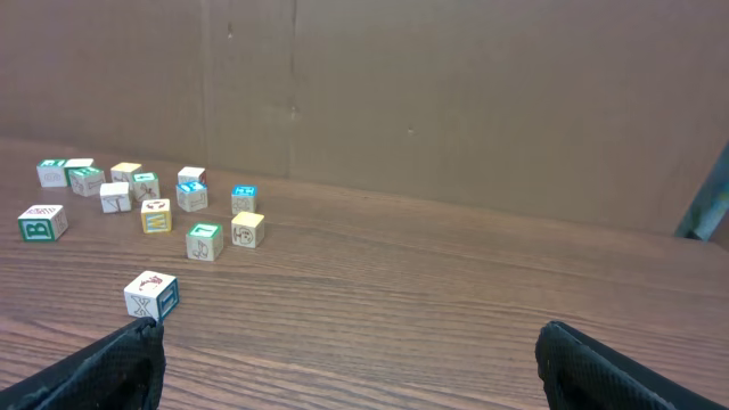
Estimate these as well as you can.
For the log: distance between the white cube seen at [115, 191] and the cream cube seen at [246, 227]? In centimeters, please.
18.7cm
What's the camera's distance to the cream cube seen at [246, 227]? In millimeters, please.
434mm
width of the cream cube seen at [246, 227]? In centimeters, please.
3.7cm
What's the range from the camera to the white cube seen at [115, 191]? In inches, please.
18.4in
